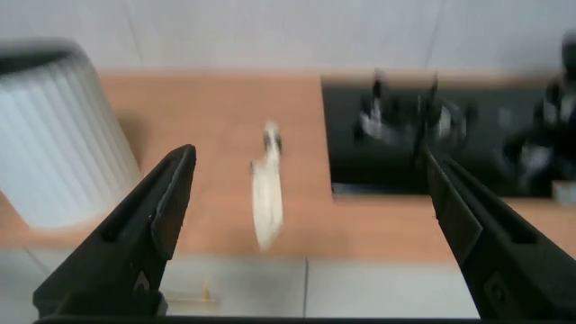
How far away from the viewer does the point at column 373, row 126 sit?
I'd say 22.3 inches.
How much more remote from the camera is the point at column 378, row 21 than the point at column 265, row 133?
Estimated 8.6 inches.
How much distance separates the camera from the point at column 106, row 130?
Around 14.8 inches.
